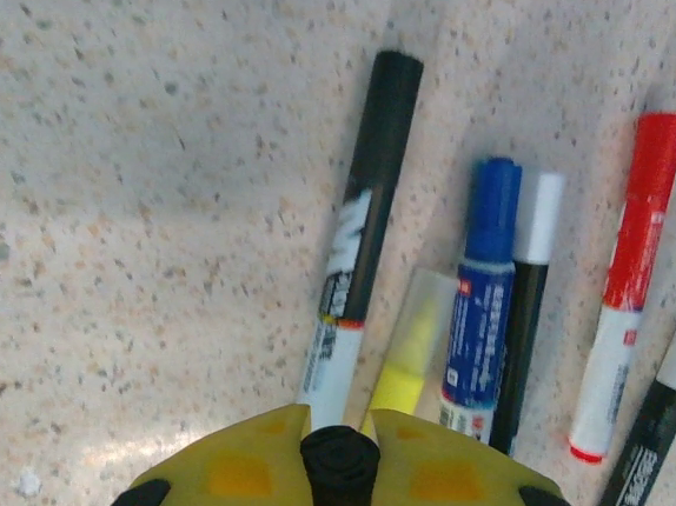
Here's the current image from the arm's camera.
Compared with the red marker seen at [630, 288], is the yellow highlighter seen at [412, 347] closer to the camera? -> Yes.
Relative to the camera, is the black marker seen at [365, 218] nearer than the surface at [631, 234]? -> Yes.
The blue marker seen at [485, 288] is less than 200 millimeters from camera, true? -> Yes.
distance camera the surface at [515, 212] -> ~151 millimeters.
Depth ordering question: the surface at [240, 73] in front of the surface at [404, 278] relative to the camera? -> Yes.
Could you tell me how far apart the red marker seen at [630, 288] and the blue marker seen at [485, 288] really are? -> ~70 millimeters.
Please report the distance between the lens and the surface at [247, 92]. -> ~131 millimeters.
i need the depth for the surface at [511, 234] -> ~152 millimeters.
